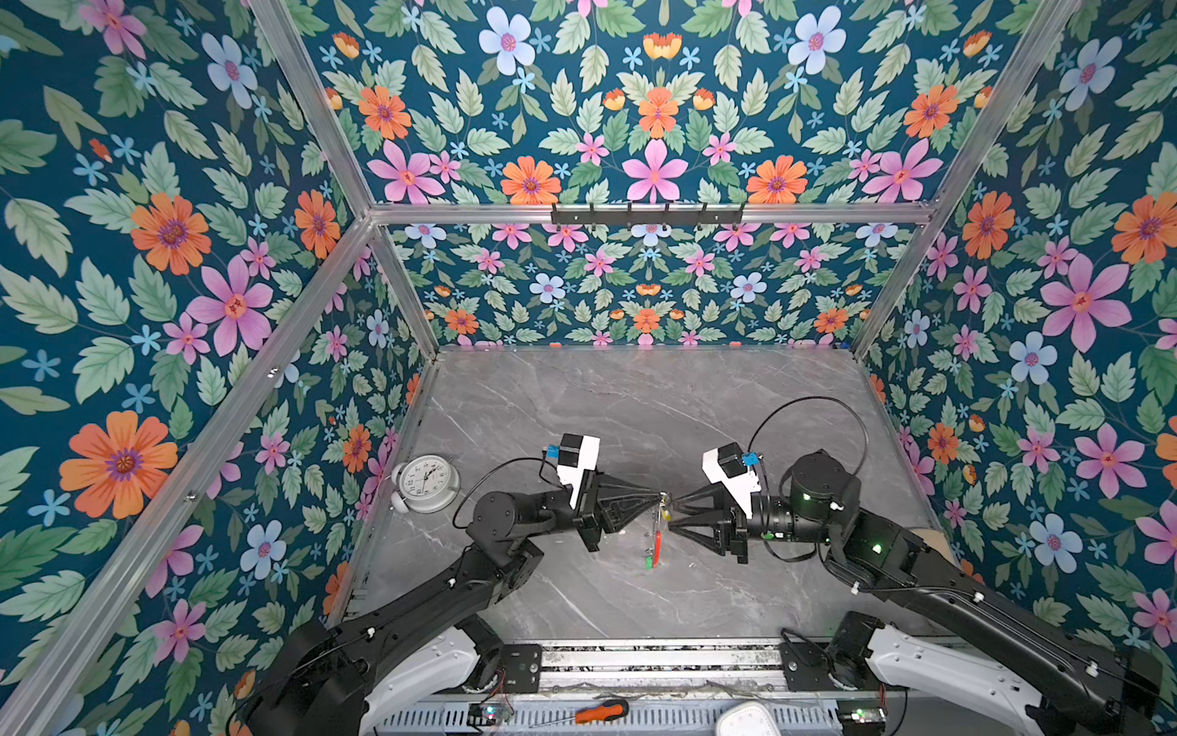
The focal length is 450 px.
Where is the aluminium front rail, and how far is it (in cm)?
(721, 669), 76.3 cm
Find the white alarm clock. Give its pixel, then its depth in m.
(422, 484), 0.927 m
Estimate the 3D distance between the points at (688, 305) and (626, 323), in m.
0.171
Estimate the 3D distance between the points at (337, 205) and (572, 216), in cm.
46.1
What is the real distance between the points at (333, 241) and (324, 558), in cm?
60.6
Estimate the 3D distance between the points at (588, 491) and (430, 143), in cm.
73.1
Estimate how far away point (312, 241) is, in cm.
81.6
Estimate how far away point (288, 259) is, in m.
0.759
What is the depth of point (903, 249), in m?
1.034
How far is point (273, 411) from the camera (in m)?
0.732
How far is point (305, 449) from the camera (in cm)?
80.7
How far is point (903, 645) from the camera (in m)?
0.614
